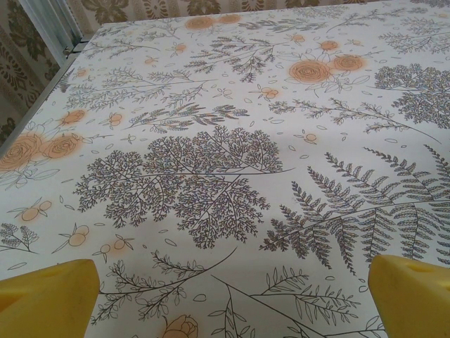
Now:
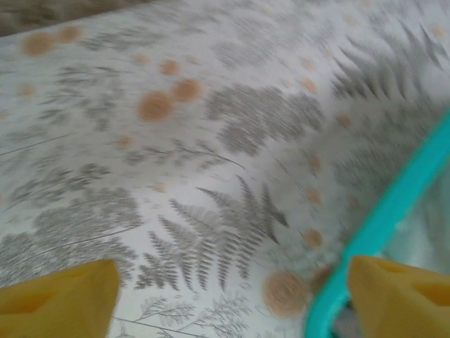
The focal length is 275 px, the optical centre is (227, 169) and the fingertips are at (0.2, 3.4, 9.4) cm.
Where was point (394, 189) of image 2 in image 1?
out of view
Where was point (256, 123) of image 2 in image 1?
[447, 99]
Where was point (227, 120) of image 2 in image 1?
[406, 92]
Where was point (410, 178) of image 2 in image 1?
out of view
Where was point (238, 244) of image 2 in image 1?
[438, 228]
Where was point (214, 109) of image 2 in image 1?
[387, 81]
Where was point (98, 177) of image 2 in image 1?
[234, 118]
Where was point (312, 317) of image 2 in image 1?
out of view
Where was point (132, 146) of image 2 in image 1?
[279, 97]
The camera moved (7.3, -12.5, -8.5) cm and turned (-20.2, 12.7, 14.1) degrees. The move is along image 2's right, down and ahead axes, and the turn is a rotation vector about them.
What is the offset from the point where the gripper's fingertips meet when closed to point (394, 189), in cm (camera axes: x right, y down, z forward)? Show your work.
Match in image 1: out of view, so can't triangulate
Estimated depth ≈ 17.5 cm
Right of the camera ≈ 10.8 cm
Down from the camera ≈ 1.3 cm
From the fingertips = (right, down, depth) - fingertips = (10.8, 1.3, 17.5) - (0.2, 3.4, 9.4) = (10.6, -2.1, 8.1) cm
Would the fingertips close on that exact spot? no
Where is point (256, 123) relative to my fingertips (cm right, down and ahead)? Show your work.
Match in image 1: (447, 99)
Lens distortion: small
Corrected for the turn = (447, 99) rotated by (20.2, -12.7, -14.1) degrees = (356, -50)
Shift in y = -50 - 123 = -173 px
Pixels from centre = -50 - 169 = -219 px
Depth = (focal length × move down - pixels from centre × move ahead) / shift = (275 × (-12.5) - (-219) × (-8.5)) / (-173) = (-3437.5 - 1861.5) / (-173) = -5299 / (-173) = 30.6 cm
Right of the camera = (x - centre x) × depth / focal length = (256 - 227) × 30.6 / 275 = 3.2 cm
Down from the camera = (y - centre y) × depth / focal length = (123 - 169) × 30.6 / 275 = -5.1 cm
From the fingertips = (right, down, depth) - fingertips = (3.2, -5.1, 30.6) - (0.2, 3.4, 9.4) = (3.0, -8.5, 21.2) cm
Would the fingertips close on that exact spot? no
